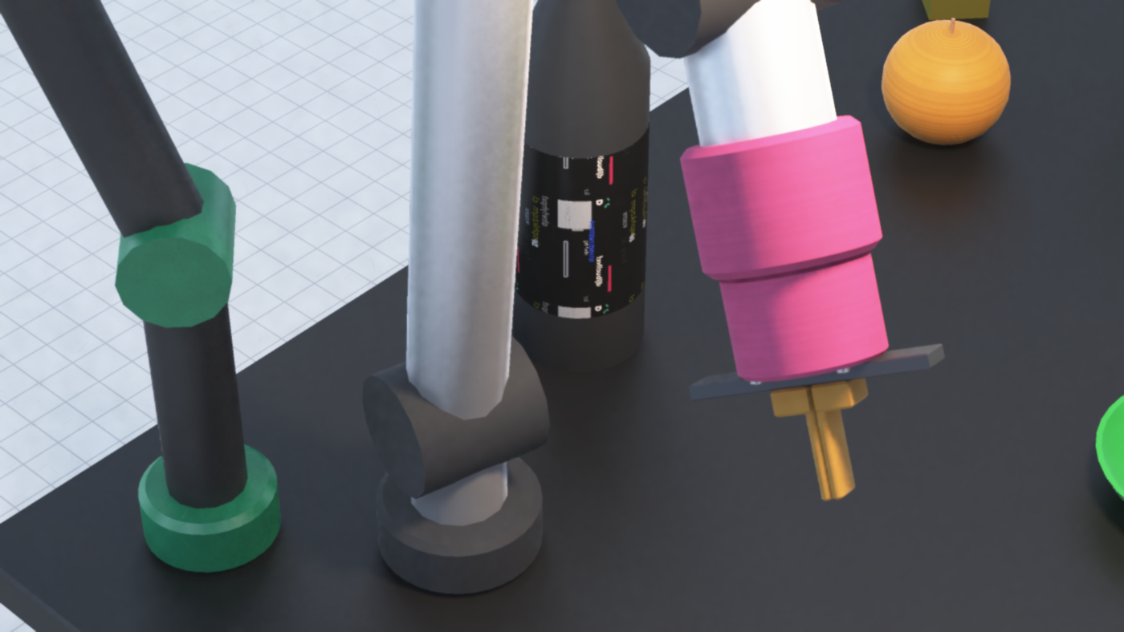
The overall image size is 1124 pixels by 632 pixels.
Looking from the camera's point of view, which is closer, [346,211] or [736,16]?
[736,16]

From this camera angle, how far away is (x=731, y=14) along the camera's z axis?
866 mm

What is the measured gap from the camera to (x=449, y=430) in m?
1.19

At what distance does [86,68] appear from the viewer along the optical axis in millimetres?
1083

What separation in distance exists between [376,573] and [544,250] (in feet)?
0.67

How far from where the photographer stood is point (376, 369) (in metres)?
1.40

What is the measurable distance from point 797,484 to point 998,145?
34.9cm

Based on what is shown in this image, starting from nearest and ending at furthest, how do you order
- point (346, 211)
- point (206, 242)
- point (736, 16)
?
point (736, 16), point (206, 242), point (346, 211)

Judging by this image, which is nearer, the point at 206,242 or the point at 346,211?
the point at 206,242

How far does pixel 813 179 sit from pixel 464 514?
0.42 meters

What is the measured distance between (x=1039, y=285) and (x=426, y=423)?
444 mm

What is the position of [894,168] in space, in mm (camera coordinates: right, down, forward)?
(210, -93, 1544)

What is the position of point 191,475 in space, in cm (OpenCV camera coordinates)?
(-18.8, 8.1, 124.1)

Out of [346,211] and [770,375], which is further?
[346,211]

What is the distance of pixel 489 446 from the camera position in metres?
1.21

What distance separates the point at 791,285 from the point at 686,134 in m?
0.70

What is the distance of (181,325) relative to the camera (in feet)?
3.83

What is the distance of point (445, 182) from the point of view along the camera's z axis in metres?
1.09

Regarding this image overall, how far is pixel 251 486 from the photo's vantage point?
1.27m

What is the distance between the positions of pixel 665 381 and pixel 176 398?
1.004 ft

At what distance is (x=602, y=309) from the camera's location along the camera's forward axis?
4.480ft

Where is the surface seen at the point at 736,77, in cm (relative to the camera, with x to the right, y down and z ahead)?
(6.2, -8.5, 87.4)

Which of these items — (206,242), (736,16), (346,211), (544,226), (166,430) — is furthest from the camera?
(346,211)
